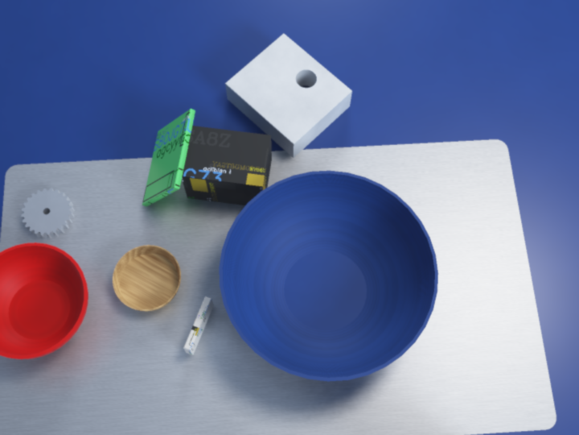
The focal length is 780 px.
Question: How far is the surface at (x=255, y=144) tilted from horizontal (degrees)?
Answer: 0

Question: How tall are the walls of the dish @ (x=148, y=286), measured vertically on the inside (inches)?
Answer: 0.5

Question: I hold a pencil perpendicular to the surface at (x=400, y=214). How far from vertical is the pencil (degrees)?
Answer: 70

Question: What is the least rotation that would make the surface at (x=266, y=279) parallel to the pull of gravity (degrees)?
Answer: 54

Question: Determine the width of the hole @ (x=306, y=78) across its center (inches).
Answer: 0.9

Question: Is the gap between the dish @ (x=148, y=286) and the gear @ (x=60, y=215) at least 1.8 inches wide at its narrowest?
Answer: Yep.

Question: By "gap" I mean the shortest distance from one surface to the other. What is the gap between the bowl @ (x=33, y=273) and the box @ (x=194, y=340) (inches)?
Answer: 3.7

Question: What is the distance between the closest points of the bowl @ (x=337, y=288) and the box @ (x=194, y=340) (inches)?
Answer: 1.0

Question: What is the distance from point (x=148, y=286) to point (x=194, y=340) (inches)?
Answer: 3.0

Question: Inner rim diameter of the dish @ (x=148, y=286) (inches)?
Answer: 2.5

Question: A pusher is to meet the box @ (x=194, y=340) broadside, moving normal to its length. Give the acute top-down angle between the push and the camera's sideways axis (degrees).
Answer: 19

